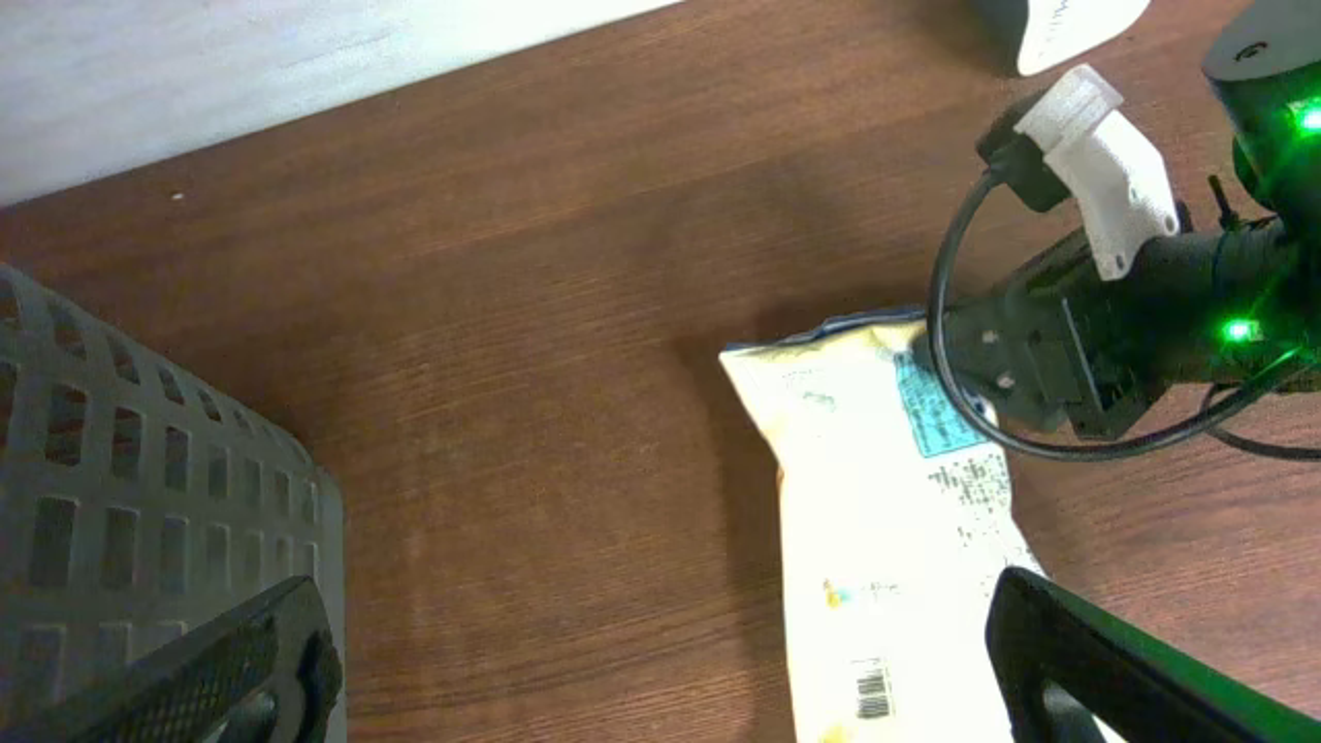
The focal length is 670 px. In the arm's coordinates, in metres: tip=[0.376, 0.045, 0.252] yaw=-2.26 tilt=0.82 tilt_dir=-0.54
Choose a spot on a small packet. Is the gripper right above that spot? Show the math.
Small packet: at (900, 539)
Spot straight below the gripper: (741, 619)
Error right in the picture: about 0.077 m
Error up in the picture: about 0.035 m
Picture right, in the arm's axes = (cos(yaw), sin(yaw)) = (cos(-2.26), sin(-2.26)) = (-0.636, -0.772)
Picture up, in the arm's axes = (-sin(yaw), cos(yaw)) = (0.772, -0.636)
Move = error right * picture right + error up * picture up = 0.077 * (-0.636, -0.772) + 0.035 * (0.772, -0.636) = (-0.022, -0.082) m
Goal = tip + move = (0.376, 0.045) + (-0.022, -0.082) = (0.354, -0.037) m
Distance to move = sqrt((-0.022)^2 + (-0.082)^2) = 0.085 m
Lined up (within 0.02 m)? 0.085 >= 0.02, so no
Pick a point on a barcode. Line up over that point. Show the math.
Barcode: at (874, 682)
Spot straight below the gripper: (741, 619)
Error right in the picture: about 0.061 m
Error up in the picture: about -0.027 m
Picture right, in the arm's axes = (cos(yaw), sin(yaw)) = (cos(-2.26), sin(-2.26)) = (-0.636, -0.772)
Picture up, in the arm's axes = (-sin(yaw), cos(yaw)) = (0.772, -0.636)
Move = error right * picture right + error up * picture up = 0.061 * (-0.636, -0.772) + (-0.027) * (0.772, -0.636) = (-0.060, -0.030) m
Goal = tip + move = (0.376, 0.045) + (-0.060, -0.030) = (0.316, 0.015) m
Distance to move = sqrt((-0.060)^2 + (-0.030)^2) = 0.067 m
Lined up before the move (within 0.02 m)? 0.067 >= 0.02, so no
